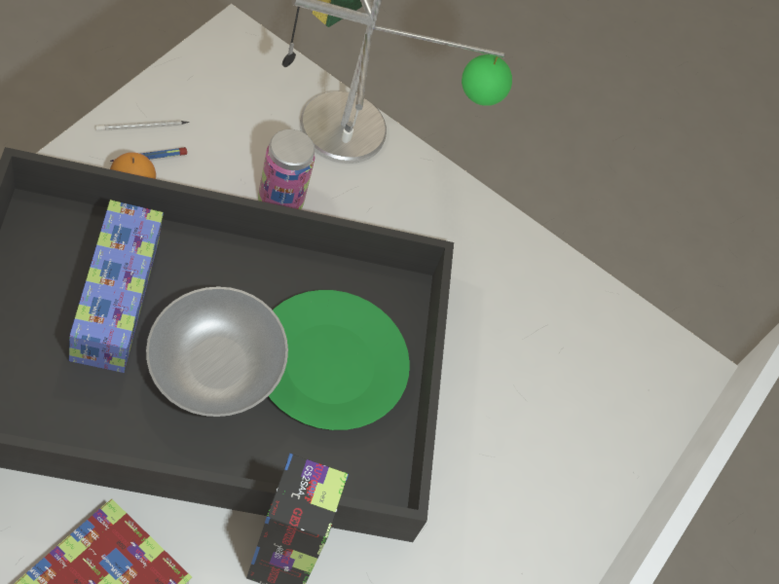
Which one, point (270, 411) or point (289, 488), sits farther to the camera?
point (270, 411)

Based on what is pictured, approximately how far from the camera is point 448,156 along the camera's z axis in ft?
8.753

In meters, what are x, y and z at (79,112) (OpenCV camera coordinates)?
(-0.666, -0.386, 2.519)

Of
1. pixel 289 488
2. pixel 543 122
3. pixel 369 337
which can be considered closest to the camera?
pixel 289 488

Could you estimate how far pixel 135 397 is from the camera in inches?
57.08

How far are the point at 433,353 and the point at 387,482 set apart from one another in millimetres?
172

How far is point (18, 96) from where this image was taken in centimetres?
250.7

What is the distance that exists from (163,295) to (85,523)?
13.09 inches

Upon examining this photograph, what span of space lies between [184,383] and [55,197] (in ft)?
1.086

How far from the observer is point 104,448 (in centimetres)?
140.8

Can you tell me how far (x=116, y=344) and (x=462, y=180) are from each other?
23.30 inches

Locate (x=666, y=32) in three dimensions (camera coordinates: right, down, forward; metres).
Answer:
(0.716, -0.671, 3.032)

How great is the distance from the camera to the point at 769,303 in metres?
2.641

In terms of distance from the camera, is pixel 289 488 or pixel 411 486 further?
pixel 411 486

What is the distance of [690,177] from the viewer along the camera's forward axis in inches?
109.76

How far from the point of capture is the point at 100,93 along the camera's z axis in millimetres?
2556

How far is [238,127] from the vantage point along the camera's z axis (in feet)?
5.586
